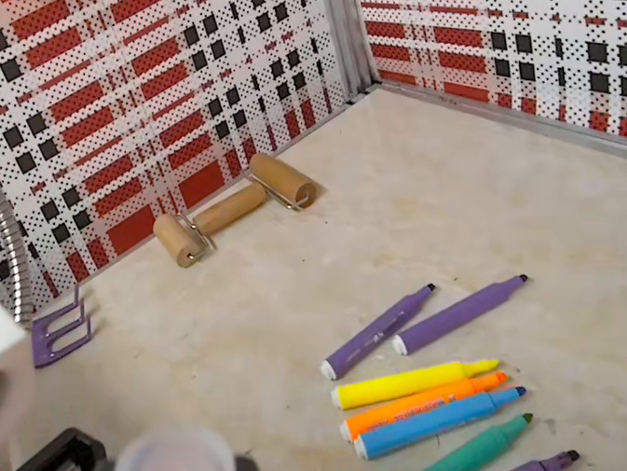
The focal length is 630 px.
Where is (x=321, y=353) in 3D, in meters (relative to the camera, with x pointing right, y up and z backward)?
(0.002, -0.090, -0.563)

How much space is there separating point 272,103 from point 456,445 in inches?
20.98

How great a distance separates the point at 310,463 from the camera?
0.490 m

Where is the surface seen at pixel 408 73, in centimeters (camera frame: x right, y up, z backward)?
(12.6, 21.6, -90.8)

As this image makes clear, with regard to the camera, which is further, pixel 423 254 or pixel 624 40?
pixel 624 40

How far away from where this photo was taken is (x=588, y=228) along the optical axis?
61.0 cm

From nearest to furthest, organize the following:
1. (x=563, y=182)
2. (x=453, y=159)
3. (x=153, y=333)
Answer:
(x=153, y=333), (x=563, y=182), (x=453, y=159)

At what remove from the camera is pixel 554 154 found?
69.5 centimetres

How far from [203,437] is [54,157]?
698 mm

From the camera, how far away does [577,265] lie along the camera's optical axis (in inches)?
22.90

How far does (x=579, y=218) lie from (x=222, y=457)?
0.591 m

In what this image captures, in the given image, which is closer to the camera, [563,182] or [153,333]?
[153,333]

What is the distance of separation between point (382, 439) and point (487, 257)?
199 millimetres

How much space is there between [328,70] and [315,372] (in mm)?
510

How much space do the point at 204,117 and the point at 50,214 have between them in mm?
236

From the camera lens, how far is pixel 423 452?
1.582ft

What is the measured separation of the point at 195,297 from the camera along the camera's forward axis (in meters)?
0.649

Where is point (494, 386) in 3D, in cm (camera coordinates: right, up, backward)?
(12.2, -9.6, -50.5)

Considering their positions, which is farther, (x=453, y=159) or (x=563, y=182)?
(x=453, y=159)

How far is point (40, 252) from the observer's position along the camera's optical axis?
2.421 ft

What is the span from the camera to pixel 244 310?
0.619m

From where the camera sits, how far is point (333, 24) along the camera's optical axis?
2.934ft

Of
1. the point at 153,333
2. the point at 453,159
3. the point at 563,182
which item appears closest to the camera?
the point at 153,333
